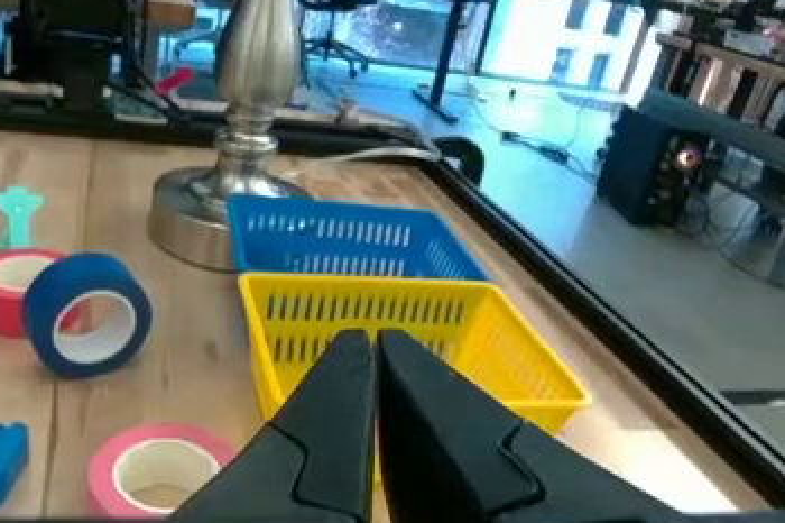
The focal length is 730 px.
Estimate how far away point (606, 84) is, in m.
4.829
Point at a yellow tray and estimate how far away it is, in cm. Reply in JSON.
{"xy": [454, 315], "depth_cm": 42.7}
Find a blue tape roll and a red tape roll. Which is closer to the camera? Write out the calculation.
Blue tape roll: pixel (90, 274), depth ≈ 36.0 cm
Red tape roll: pixel (5, 270), depth ≈ 42.4 cm
Depths: 36.0 < 42.4
Closer to the camera: blue tape roll
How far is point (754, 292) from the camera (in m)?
3.049
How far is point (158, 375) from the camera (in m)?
0.391
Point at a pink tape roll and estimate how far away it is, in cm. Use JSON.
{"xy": [160, 454], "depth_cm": 31.0}
